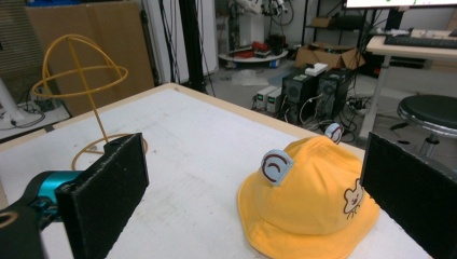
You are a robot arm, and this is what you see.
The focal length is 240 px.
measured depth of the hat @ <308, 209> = 28.5 cm
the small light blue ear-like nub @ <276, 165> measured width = 3.5 cm
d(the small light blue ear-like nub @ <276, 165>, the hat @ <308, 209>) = 6.5 cm
